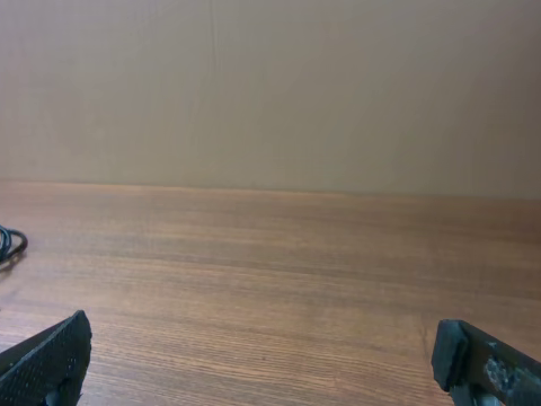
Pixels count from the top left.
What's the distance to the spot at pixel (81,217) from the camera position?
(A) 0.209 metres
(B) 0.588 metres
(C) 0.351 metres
B
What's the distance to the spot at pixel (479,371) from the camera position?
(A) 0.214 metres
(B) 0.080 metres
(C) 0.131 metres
B
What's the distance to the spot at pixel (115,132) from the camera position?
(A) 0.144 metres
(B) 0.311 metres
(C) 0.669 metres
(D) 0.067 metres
C
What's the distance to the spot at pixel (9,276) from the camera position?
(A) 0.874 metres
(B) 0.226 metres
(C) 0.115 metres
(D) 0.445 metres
D
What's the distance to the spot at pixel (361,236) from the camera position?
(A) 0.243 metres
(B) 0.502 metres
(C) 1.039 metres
B
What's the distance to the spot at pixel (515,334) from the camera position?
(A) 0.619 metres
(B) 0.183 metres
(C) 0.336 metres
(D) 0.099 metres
C
